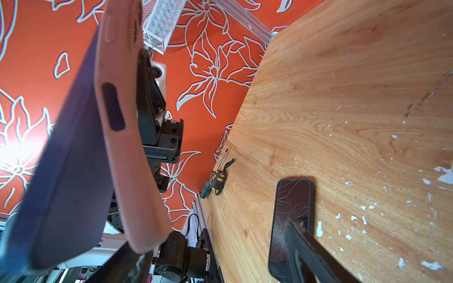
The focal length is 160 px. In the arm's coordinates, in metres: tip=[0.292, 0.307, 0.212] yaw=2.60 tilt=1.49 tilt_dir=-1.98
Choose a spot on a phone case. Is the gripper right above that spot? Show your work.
Phone case: pixel (147, 222)
Going straight down, the gripper lands at: (394, 281)
Error right in the picture ≈ 0.024 m (as if seen from straight overhead; perspective puts the point's pixel left of the landing spot)
Error up in the picture ≈ -0.019 m (as if seen from straight overhead; perspective puts the point's pixel above the landing spot)
Picture right, in the arm's axes = (cos(yaw), sin(yaw)) = (cos(2.60), sin(2.60)) = (-0.857, 0.516)
Picture up, in the arm's axes = (-sin(yaw), cos(yaw)) = (-0.516, -0.857)
Move = error right · picture right + error up · picture up = 0.024 · (-0.857, 0.516) + (-0.019) · (-0.516, -0.857) = (-0.011, 0.029) m
New position = tip + move = (0.292, 0.307) + (-0.011, 0.029) = (0.281, 0.336) m
Distance to move = √((-0.011)² + 0.029²) = 0.031 m
Lined up (within 0.02 m)? 0.031 ≥ 0.02, so no
